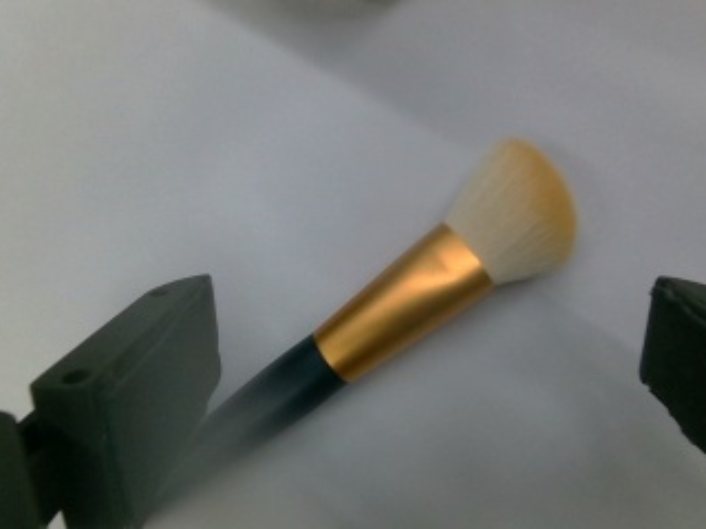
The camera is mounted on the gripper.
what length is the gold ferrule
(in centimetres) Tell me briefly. Lengthwise, the gold ferrule comes in at around 4.6 cm.
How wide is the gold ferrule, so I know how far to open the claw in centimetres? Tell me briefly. The breadth of the gold ferrule is about 1.9 cm.
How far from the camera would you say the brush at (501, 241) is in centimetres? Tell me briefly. The brush at (501, 241) is at a depth of 11.7 cm.
